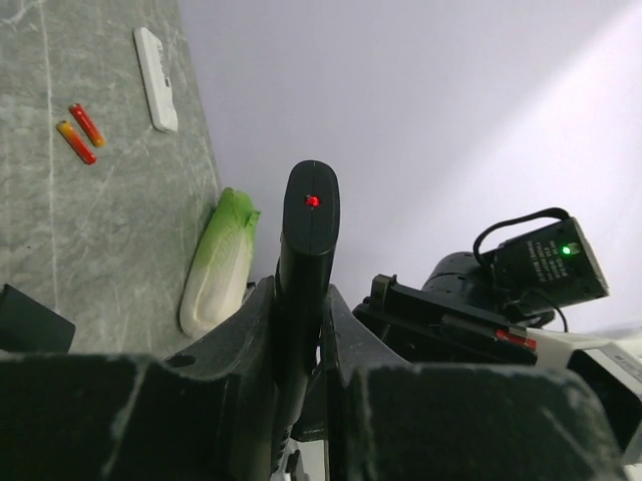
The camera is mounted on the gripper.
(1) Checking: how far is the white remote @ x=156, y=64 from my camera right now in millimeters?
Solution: about 519 mm
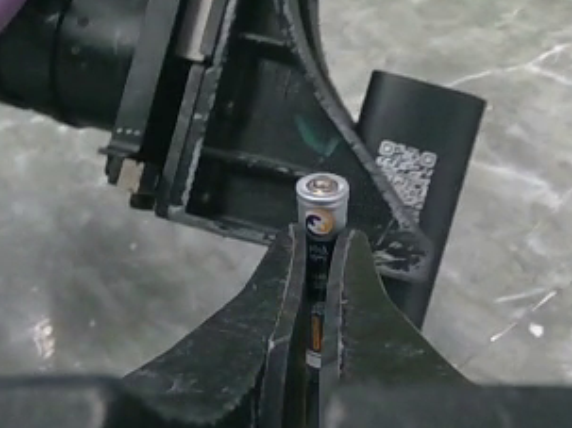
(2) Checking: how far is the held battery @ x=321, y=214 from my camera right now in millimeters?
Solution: about 142 mm
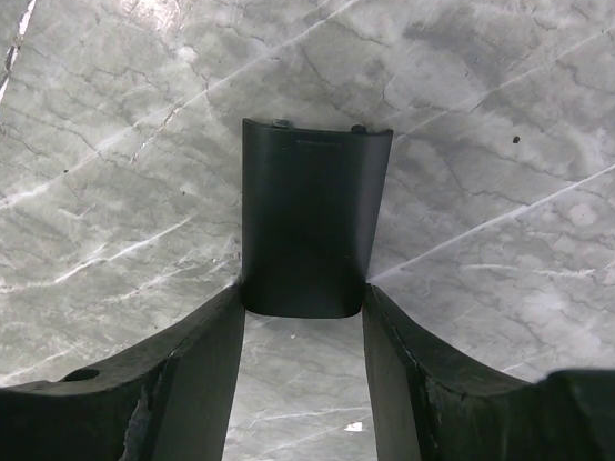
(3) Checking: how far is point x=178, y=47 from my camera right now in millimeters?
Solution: about 104 mm
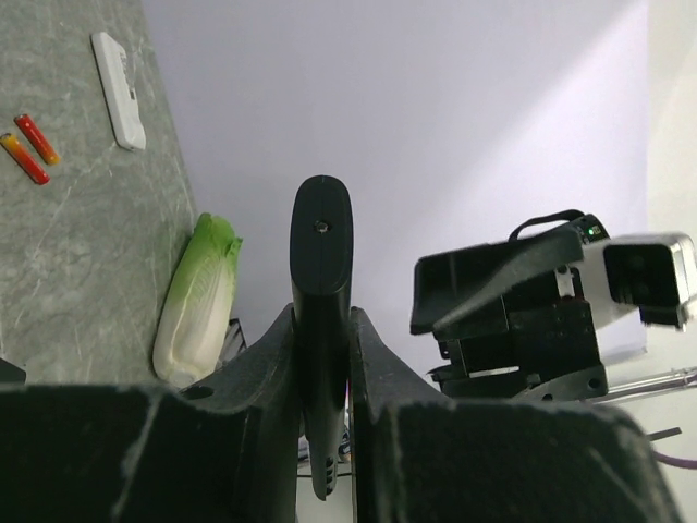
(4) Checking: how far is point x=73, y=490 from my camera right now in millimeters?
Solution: about 30 mm
